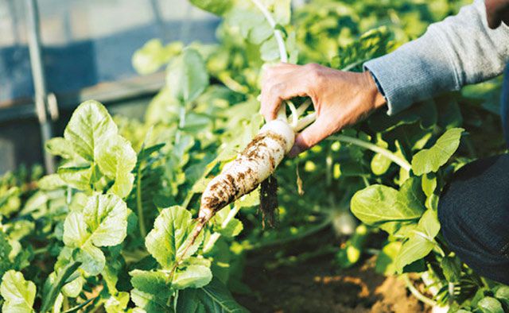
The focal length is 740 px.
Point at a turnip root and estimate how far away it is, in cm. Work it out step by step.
Location: (245, 171)
Endpoints: (175, 265), (289, 125)
Span in the image = sqrt((289 - 175)^2 + (265 - 125)^2) = 181 px
Physical span: about 19.2 cm
Depth = focal length * physical span / span in the image = 740 * 19.2 / 181 = 78.5 cm
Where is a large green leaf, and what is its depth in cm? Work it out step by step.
Location: (96, 229)
Endpoints: (82, 267), (114, 195)
Span in the image = sqrt((114 - 82)^2 + (267 - 195)^2) = 79 px
Physical span: about 8.2 cm
Depth = focal length * physical span / span in the image = 740 * 8.2 / 79 = 76.8 cm
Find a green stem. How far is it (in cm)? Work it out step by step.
Location: (374, 150)
Endpoints: (331, 136), (411, 166)
Span in the image = sqrt((411 - 331)^2 + (166 - 136)^2) = 85 px
Physical span: about 9.7 cm
Depth = focal length * physical span / span in the image = 740 * 9.7 / 85 = 84.4 cm
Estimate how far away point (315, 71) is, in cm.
79.6
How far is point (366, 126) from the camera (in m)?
0.885
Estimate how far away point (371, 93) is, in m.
0.818
